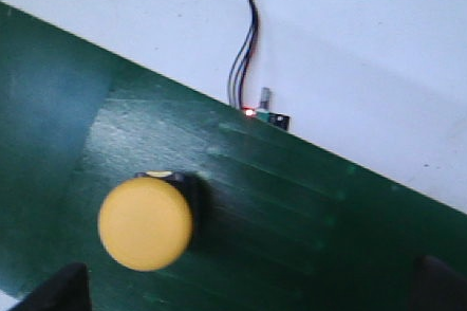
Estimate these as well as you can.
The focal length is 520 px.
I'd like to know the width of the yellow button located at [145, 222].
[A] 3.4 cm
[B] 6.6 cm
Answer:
A
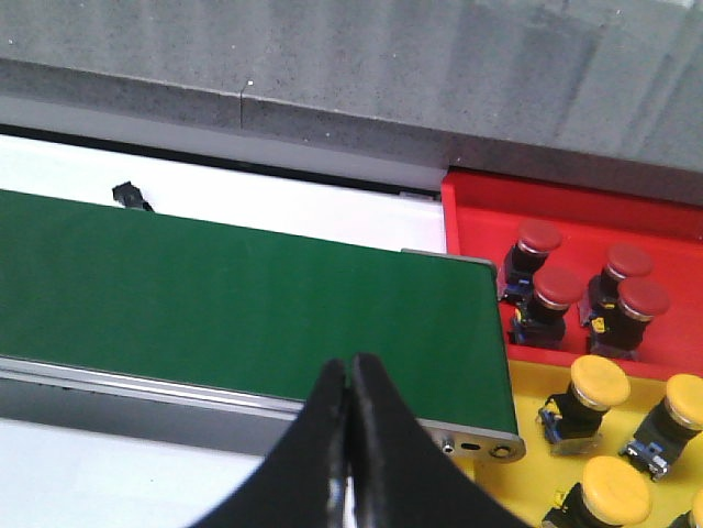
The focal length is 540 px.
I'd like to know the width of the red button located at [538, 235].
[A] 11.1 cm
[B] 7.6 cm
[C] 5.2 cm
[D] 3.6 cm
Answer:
D
